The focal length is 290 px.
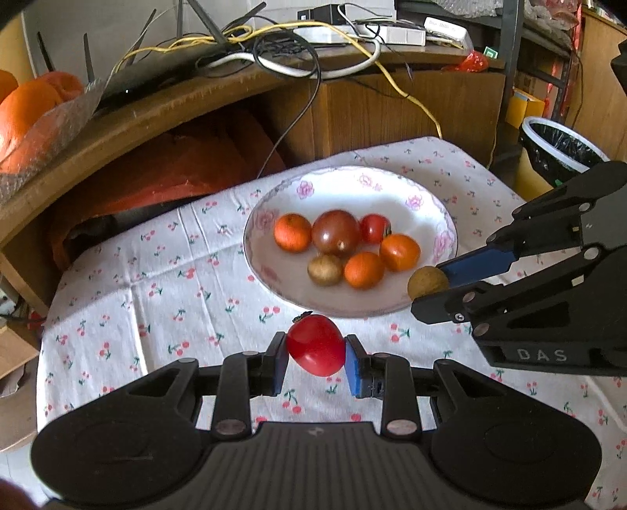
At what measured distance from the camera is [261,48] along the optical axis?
26.8cm

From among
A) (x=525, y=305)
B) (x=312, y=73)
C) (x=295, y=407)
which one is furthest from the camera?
(x=312, y=73)

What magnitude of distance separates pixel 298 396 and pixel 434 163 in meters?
0.324

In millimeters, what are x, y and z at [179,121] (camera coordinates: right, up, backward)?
(-120, 135, -215)

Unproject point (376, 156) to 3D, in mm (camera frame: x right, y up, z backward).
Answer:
(79, 148, -347)

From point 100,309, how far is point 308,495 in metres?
0.284

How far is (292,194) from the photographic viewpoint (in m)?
0.287

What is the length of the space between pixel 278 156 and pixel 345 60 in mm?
188

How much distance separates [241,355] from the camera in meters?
0.103

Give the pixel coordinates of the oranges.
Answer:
(28, 110)

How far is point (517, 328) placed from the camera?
3.26 inches

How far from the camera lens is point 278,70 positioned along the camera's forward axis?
9.01 inches

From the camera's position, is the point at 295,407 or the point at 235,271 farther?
the point at 235,271

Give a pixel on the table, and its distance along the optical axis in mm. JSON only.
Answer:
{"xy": [129, 298], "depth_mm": 239}

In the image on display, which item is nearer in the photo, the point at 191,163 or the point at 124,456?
the point at 124,456

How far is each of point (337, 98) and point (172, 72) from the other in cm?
20.3

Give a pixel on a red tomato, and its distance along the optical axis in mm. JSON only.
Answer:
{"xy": [316, 344], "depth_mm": 141}

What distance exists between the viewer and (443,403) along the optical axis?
0.250 ft

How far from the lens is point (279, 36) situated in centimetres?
28.5

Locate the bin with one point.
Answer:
[557,145]

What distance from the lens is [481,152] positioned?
1.647 ft
